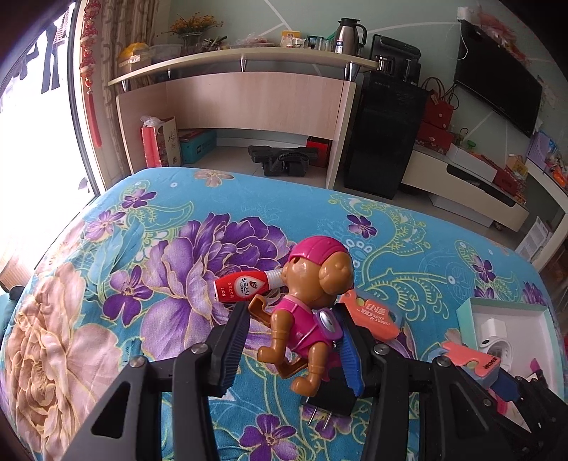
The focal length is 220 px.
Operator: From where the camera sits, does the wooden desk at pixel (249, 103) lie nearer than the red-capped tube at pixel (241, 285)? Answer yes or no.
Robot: No
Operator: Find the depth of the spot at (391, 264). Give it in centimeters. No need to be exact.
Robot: Estimated at 26 cm.
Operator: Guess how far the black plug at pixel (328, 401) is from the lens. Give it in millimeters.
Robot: I'd say 130 mm.
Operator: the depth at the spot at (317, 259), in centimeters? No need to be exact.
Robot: Maybe 11 cm.
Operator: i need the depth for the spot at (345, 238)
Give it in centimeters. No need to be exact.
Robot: Close to 28 cm.
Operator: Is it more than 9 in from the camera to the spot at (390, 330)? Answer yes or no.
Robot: No
